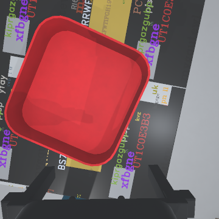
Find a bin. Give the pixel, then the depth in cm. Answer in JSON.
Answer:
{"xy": [76, 91], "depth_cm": 32.5}

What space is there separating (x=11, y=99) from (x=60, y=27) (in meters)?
0.165

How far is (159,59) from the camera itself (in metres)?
0.325

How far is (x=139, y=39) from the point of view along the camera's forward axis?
322mm

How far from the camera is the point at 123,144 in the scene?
338 millimetres

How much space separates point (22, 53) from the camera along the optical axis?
321 mm

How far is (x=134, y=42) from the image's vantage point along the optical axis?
322mm

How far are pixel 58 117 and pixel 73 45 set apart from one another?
152 millimetres

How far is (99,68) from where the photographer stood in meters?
0.322

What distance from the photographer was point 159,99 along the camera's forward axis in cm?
33.1

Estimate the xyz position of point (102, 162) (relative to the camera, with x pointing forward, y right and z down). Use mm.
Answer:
(285, -13, 98)

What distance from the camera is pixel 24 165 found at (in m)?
0.339

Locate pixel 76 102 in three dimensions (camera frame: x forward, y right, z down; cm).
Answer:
(32.7, -7.0, -1.5)

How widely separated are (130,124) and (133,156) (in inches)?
2.77

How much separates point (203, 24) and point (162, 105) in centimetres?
113.3
